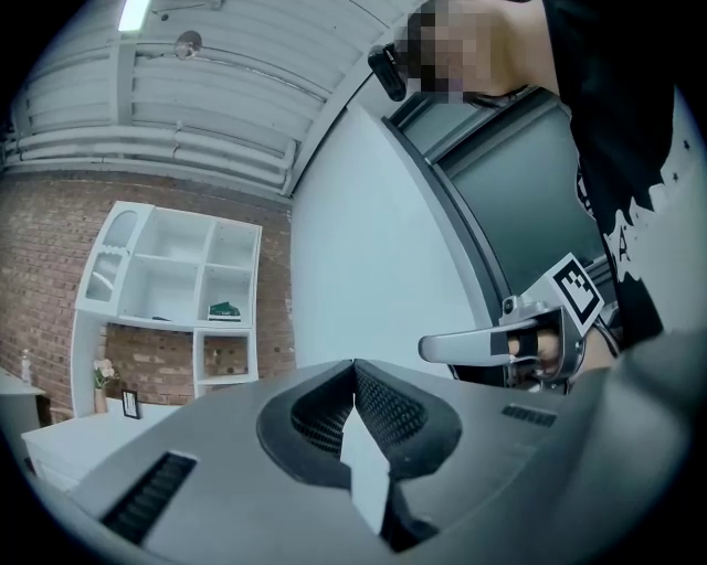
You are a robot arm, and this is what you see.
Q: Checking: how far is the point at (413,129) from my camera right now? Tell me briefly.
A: 37.1 inches, roughly.
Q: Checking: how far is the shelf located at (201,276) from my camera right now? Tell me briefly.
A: 26.1 inches, roughly.
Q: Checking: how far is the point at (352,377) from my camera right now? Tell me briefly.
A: 3.9 inches, roughly.
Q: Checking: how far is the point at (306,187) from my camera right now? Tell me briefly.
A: 52.6 inches, roughly.
